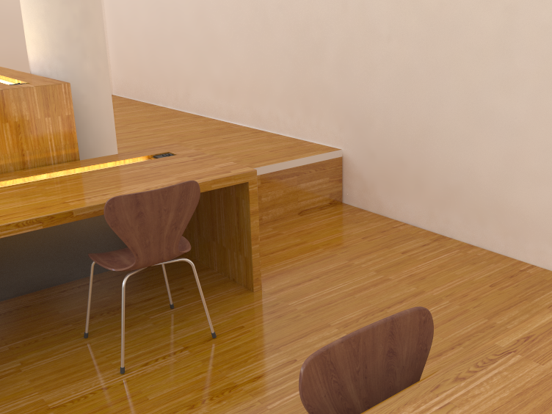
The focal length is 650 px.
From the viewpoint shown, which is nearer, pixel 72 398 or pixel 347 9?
pixel 72 398

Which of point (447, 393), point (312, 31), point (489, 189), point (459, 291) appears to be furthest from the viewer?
point (312, 31)

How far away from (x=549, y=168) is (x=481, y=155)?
0.40m

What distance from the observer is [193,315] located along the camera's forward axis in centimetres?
296

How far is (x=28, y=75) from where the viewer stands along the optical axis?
3.54 m

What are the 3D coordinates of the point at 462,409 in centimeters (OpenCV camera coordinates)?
(36, 39, 123)

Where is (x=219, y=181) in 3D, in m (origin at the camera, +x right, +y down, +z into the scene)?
(-0.25, -0.11, 2.89)

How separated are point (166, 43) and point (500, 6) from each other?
3.54 m

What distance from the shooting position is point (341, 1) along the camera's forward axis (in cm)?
408

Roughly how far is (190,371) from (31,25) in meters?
2.16

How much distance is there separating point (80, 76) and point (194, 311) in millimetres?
1528

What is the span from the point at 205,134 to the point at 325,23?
1.29 metres

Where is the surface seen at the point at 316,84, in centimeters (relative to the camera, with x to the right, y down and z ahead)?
(28, -84, 444)

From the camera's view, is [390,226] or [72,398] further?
[390,226]

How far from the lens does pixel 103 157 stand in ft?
10.9

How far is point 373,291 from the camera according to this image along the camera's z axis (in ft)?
10.2

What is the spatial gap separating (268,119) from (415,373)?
3.68 metres

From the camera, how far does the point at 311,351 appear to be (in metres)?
2.61

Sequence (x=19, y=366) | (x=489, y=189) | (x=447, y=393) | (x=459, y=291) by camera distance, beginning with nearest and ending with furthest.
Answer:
(x=447, y=393), (x=19, y=366), (x=459, y=291), (x=489, y=189)

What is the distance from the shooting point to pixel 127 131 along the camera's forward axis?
5143 mm

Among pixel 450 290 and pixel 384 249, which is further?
pixel 384 249

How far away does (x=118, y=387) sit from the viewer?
7.98 feet

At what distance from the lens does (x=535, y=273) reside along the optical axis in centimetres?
324
